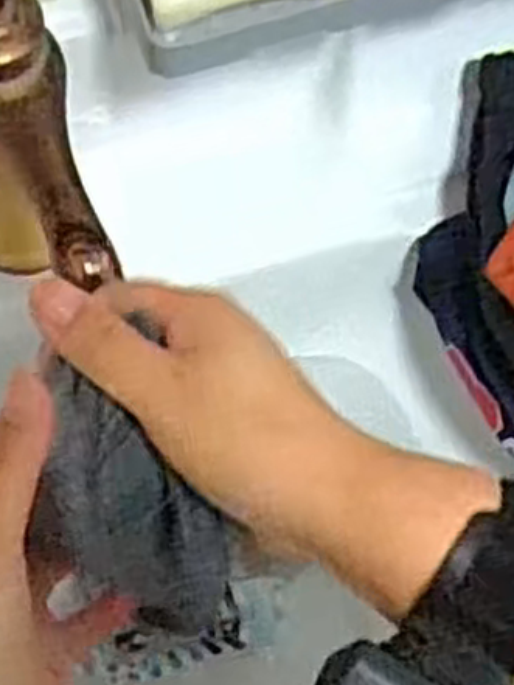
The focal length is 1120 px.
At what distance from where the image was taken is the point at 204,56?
20.75 inches

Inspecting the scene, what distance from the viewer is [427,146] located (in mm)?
687

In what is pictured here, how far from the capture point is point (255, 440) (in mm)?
350

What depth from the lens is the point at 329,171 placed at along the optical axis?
68.6 centimetres

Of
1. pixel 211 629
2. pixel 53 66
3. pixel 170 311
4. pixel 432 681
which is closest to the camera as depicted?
pixel 432 681

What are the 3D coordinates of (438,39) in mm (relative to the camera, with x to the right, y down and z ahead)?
(101, -168, 684)

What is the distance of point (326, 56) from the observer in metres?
0.674

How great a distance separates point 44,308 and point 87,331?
0.016m

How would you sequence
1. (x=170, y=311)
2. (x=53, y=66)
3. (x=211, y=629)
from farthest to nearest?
(x=211, y=629), (x=53, y=66), (x=170, y=311)

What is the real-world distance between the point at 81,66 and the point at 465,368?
0.268 meters

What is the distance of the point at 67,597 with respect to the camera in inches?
16.52

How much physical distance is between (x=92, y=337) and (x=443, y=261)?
0.331 meters

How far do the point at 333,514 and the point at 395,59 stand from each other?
0.402 m

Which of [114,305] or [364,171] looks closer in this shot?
[114,305]

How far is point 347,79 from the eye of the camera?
678 mm

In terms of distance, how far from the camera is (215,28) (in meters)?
0.527

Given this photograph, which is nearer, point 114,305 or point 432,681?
point 432,681

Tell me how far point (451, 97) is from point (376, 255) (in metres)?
0.097

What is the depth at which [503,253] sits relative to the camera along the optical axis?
59.7cm

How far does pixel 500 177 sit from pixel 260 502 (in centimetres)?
33.0

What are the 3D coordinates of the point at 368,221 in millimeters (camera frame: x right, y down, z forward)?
(64, -69, 690)

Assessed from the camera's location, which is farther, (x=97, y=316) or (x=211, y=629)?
(x=211, y=629)

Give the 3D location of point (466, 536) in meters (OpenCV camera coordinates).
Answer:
(0.061, 0.058, 0.333)
